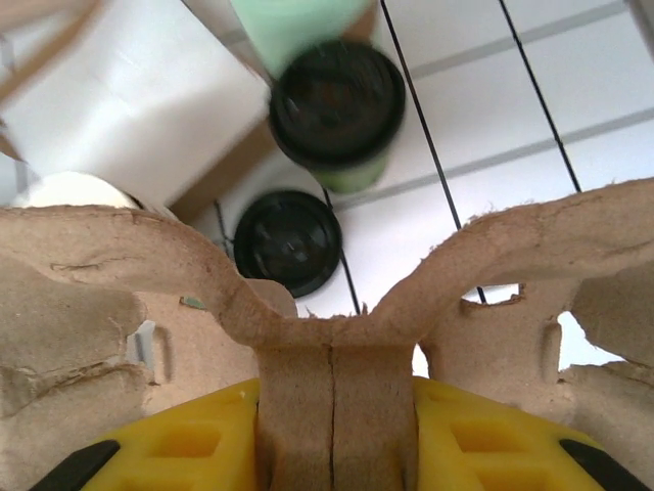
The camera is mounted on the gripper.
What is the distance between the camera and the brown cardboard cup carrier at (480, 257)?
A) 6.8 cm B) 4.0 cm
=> A) 6.8 cm
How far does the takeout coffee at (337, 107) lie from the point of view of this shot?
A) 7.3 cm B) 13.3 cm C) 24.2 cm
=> C) 24.2 cm
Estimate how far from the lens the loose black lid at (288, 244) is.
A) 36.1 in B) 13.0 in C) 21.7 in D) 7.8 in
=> B) 13.0 in
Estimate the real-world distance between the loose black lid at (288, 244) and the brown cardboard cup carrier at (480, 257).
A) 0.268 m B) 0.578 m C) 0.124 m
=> A) 0.268 m
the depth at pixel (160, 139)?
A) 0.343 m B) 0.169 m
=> A) 0.343 m
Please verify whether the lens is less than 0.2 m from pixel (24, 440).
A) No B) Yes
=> B) Yes
